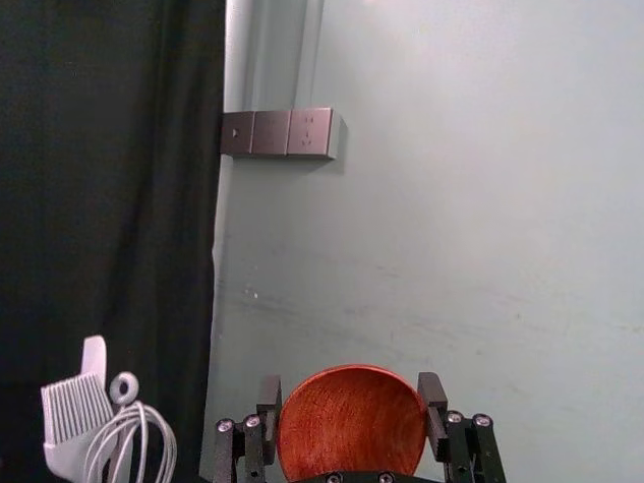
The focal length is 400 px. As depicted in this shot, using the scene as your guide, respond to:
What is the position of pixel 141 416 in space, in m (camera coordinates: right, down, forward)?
(-0.096, 0.093, 0.211)

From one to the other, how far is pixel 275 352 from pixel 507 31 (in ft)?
2.319

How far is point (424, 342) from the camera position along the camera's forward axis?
26.64 inches

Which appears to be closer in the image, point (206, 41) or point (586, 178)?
point (586, 178)

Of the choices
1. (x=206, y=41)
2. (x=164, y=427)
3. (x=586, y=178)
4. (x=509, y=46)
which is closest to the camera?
(x=164, y=427)

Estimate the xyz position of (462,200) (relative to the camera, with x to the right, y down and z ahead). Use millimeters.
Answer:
(227, -66, 646)

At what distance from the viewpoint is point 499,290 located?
2.034ft

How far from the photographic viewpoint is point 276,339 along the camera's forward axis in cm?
82.7

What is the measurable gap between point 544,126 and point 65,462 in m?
0.665

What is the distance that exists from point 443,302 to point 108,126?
0.679 meters

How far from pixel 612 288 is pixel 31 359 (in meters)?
0.958

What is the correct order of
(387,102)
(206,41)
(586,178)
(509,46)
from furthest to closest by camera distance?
(206,41) > (387,102) > (509,46) > (586,178)

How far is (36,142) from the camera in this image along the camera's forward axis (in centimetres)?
67.2

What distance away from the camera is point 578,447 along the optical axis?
0.568 m

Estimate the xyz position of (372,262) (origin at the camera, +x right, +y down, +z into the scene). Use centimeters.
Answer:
(9.2, 3.9, 72.3)

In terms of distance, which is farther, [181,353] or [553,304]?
[181,353]

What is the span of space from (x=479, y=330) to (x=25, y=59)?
2.803ft

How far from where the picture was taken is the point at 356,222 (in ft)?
2.423

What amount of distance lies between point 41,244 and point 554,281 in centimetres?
84.7

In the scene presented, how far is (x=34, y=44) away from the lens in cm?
65.2

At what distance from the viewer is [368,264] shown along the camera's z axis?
727 mm

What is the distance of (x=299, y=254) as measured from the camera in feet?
2.621

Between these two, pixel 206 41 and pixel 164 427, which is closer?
pixel 164 427
